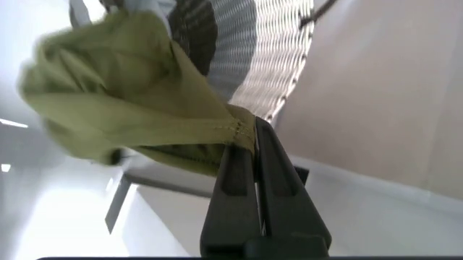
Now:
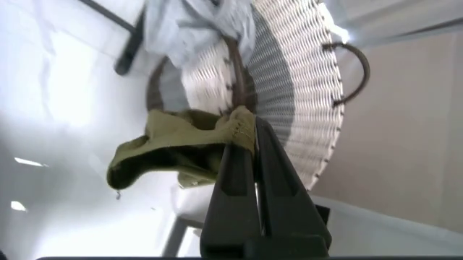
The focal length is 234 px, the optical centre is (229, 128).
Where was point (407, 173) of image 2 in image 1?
[395, 130]
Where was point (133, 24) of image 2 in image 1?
out of view
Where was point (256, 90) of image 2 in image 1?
[215, 20]
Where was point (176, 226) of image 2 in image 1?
[123, 183]
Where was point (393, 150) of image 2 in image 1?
[381, 104]
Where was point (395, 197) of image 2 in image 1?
[378, 157]
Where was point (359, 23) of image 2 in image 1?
out of view
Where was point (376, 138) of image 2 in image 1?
[364, 90]
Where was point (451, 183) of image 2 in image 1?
[443, 141]
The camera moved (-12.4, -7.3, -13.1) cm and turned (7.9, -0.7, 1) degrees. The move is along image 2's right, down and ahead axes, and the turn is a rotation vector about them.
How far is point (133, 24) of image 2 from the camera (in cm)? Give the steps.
Match in image 1: out of view, so can't triangulate
Depth by eye: about 70.3 cm
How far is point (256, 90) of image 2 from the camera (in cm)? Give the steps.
Match in image 1: (215, 20)
Lens distortion: small
Without the rotation = (215, 20) rotated by (-7.9, 0.7, -1) degrees = (217, 57)
Parallax in x = 217 - 256 = -39 px
Pixels from centre = 217 - 229 = -12 px
Depth = (focal length * move right - pixels from centre * move ahead) / parallax = (234 * (-12.4) - (-12) * (-13.1)) / (-39) = (-2901.6 - 157.2) / (-39) = -3058.8 / (-39) = 78.4 cm
